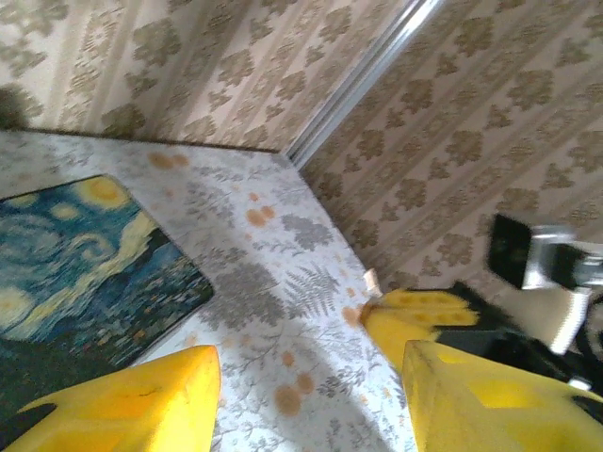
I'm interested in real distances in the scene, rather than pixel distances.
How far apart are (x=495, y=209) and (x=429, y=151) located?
0.544 feet

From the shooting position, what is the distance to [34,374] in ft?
0.812

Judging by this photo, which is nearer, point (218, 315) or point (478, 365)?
point (478, 365)

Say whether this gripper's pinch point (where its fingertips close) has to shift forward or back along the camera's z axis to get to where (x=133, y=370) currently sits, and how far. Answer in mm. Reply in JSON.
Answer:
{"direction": "back", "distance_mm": 17}

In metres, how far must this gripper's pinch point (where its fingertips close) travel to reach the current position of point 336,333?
0.518

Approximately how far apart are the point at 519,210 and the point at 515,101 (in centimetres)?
18.8

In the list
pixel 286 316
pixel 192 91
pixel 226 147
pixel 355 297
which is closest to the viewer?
pixel 286 316

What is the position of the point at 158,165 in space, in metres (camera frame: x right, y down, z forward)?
(-0.231, -0.097, 0.579)

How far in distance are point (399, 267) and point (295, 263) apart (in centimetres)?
26.2

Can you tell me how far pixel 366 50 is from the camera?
2.444 feet

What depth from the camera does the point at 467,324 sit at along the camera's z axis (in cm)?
20.4

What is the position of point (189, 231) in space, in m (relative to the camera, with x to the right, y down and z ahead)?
(-0.167, 0.007, 0.533)

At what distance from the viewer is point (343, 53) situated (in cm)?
71.5

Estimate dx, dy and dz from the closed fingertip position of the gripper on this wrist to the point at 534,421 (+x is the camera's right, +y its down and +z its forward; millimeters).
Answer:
(35, -3, -36)

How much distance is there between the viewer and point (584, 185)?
0.578 metres

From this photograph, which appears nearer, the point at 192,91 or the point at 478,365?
the point at 478,365

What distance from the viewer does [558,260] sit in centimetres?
20.0

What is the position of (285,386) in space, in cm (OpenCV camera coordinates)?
(-2.5, 20.4, 46.7)

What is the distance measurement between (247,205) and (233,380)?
31.4 centimetres

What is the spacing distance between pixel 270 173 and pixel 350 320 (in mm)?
344

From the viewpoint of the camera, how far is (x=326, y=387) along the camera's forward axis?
507 mm

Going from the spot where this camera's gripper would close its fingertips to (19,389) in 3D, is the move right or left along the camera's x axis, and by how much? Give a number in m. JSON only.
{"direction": "left", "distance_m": 0.188}

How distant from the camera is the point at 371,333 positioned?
21.0 centimetres

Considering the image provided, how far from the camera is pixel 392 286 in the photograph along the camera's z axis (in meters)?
0.796

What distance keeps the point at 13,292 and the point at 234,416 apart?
0.251m

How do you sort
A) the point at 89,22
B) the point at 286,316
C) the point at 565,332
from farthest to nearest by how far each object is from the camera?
1. the point at 286,316
2. the point at 89,22
3. the point at 565,332

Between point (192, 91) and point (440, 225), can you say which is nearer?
point (192, 91)
